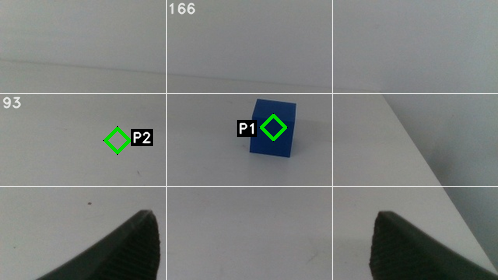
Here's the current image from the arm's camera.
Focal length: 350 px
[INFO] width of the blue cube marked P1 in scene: 5.1 centimeters
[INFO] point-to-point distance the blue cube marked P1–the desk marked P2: 19.7 centimeters
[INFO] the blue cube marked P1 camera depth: 42.1 centimeters
